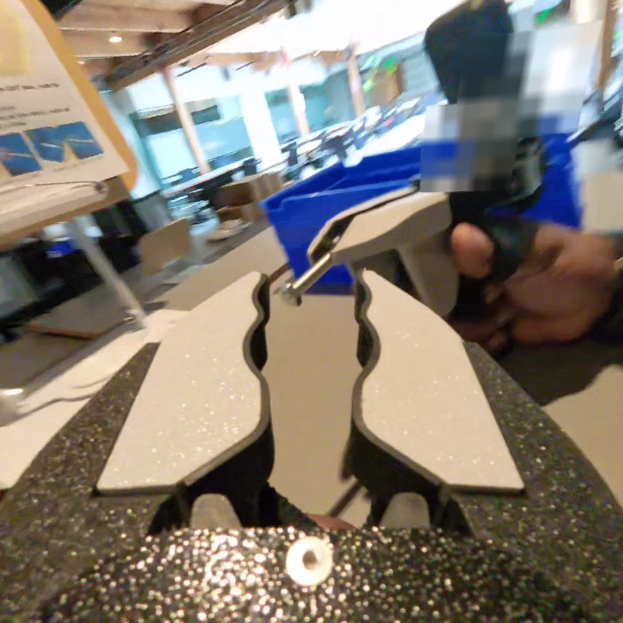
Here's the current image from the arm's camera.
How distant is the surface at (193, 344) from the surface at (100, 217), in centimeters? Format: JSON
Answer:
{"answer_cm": 383.8}
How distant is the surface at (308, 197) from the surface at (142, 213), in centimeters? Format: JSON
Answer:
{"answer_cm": 246.2}
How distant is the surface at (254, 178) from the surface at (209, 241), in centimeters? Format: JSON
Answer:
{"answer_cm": 63.5}
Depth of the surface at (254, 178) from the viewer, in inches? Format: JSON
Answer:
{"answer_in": 109.6}
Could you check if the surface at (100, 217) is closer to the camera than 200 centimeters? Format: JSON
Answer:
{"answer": false}
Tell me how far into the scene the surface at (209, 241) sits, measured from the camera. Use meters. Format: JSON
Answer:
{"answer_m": 2.536}
